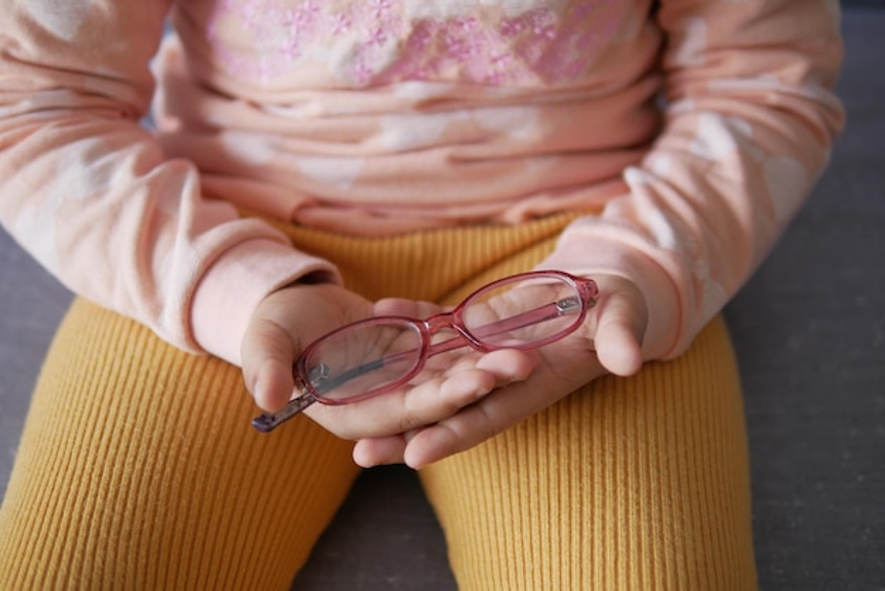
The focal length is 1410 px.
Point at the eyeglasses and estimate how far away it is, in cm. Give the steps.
Position in the image: (430, 337)
Endpoints: (252, 422), (594, 286)
Span in pixels = sqrt((594 - 252)^2 + (422 - 286)^2) = 368 px
True span: about 13.3 cm
Distance = focal length * true span / span in pixels = 1410 * 13.3 / 368 = 51.0 cm
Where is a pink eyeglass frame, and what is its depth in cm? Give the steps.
Position in the image: (441, 347)
Endpoints: (252, 420), (597, 287)
Span in pixels = sqrt((597 - 252)^2 + (420 - 287)^2) = 370 px
True span: about 13.1 cm
Distance = focal length * true span / span in pixels = 1410 * 13.1 / 370 = 49.9 cm
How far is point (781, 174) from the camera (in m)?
0.569
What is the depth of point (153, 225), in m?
0.539
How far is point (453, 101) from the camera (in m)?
0.568
